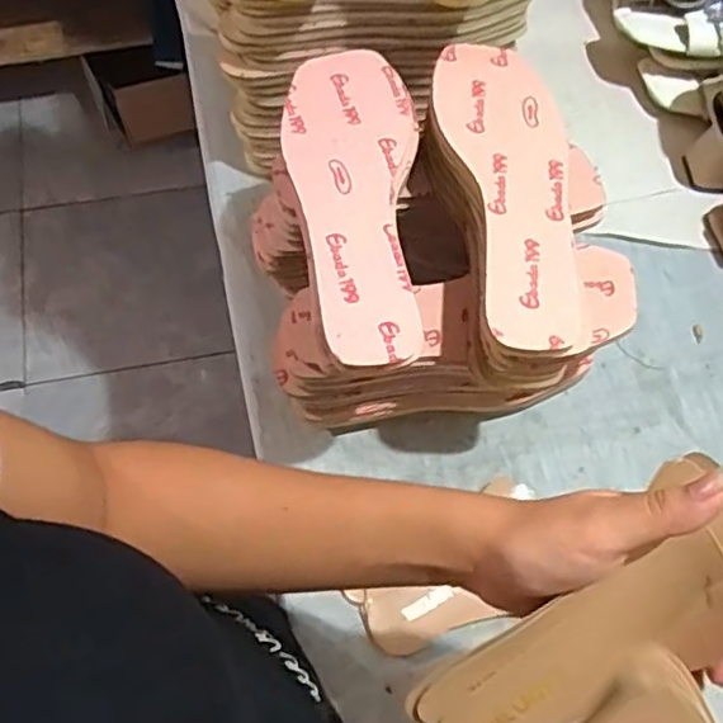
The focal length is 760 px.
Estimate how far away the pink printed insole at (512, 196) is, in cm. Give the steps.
Opposite edges: (475, 45), (562, 357)
Physical size ≈ 21.0 cm
Size in pixels = √((562 - 475)² + (357 - 45)²) = 324 px
Depth = focal length · physical size / size in pixels = 760 · 21.0 / 324 = 49.3 cm
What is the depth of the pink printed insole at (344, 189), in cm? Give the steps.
Opposite edges: (346, 51), (356, 367)
Physical size ≈ 19.9 cm
Size in pixels = √((356 - 346)² + (367 - 51)²) = 316 px
Depth = focal length · physical size / size in pixels = 760 · 19.9 / 316 = 47.9 cm
